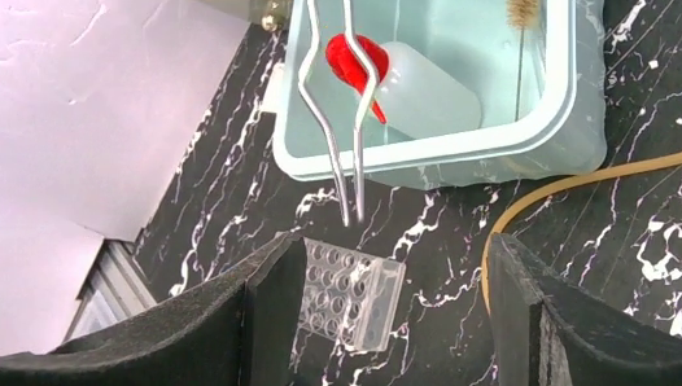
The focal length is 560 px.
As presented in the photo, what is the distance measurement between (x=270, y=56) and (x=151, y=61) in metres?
0.166

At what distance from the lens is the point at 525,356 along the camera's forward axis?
0.090 metres

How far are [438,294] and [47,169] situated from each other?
21.09 inches

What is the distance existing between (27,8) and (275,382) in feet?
2.185

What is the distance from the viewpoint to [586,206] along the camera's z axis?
383mm

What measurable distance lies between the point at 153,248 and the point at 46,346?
24.3 centimetres

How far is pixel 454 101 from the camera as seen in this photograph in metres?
0.434

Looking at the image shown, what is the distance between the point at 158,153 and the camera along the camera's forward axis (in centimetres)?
80.0

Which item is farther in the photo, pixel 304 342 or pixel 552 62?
pixel 304 342

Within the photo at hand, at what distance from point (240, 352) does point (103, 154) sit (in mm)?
738

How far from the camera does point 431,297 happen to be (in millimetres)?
455

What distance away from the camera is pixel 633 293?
34.8 centimetres

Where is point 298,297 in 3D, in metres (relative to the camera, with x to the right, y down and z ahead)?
(-0.010, 0.026, 0.142)

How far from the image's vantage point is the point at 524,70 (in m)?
0.436

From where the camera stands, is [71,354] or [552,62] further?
[552,62]

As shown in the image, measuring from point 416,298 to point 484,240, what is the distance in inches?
3.03

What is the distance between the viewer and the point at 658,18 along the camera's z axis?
37.7cm

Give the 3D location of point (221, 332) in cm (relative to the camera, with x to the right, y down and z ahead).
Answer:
(-1.8, 2.1, 8.9)

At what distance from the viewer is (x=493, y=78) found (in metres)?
0.456

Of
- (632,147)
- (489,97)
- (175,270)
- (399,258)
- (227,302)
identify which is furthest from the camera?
(175,270)

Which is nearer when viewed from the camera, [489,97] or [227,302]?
[227,302]

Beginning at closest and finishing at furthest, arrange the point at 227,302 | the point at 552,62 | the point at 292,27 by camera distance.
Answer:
the point at 227,302 → the point at 552,62 → the point at 292,27

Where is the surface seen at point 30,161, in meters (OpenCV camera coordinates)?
(-0.366, -0.039, 0.727)
